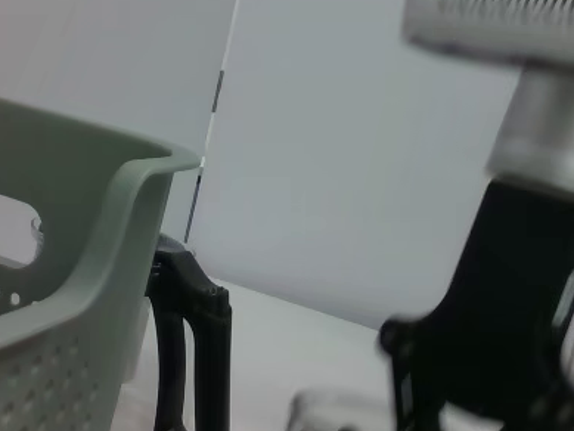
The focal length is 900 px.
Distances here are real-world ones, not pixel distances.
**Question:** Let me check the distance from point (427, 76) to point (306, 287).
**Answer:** The distance is about 23.9 cm.

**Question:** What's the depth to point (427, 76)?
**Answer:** It's 83.7 cm away.

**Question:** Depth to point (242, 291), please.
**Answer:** Its depth is about 89.6 cm.

